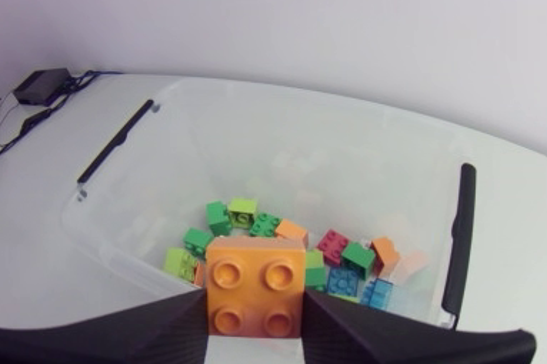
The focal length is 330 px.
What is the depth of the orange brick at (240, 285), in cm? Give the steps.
Physical size ≈ 2.9 cm
Opposite edges: (205, 284), (302, 289)
Size in pixels = sqrt((302 - 205)^2 + (289 - 284)^2) = 97 px
Depth = focal length * physical size / size in pixels = 330 * 2.9 / 97 = 9.9 cm
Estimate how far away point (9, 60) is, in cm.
93.4
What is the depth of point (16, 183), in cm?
57.1
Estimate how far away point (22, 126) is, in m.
0.704
